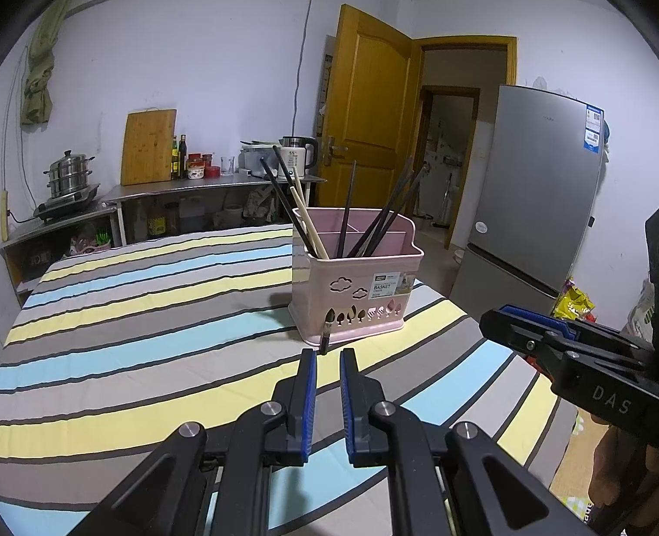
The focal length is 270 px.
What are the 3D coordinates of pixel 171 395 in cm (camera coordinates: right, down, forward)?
(-15.6, 12.2, 20.6)

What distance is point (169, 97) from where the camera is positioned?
112.7cm

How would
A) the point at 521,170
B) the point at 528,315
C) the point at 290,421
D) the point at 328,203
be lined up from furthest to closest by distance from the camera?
the point at 328,203 → the point at 521,170 → the point at 528,315 → the point at 290,421

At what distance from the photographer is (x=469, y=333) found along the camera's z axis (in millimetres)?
350

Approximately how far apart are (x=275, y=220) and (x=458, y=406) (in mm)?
1662

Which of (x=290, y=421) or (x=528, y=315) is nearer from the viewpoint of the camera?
(x=290, y=421)

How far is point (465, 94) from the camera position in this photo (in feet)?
7.70

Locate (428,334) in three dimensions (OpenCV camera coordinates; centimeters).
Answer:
(13.7, 9.0, 34.2)

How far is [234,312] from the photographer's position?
34.0 cm

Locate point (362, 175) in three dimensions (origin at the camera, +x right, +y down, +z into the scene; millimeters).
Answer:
(227, -639, 1754)

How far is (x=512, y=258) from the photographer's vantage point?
917mm

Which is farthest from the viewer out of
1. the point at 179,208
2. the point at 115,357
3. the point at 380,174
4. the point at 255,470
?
the point at 380,174

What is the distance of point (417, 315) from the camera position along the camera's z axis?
381 mm

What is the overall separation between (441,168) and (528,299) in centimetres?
334.0

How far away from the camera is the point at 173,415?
18.7cm

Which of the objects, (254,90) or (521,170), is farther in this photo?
(254,90)

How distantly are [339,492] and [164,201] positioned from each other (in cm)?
159.4

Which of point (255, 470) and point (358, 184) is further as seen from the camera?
point (358, 184)

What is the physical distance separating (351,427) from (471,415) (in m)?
0.23

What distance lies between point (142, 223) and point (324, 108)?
125.5 cm

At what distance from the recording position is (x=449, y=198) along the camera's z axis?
372.0cm

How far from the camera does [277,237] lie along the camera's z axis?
624 millimetres

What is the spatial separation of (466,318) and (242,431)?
0.40 m
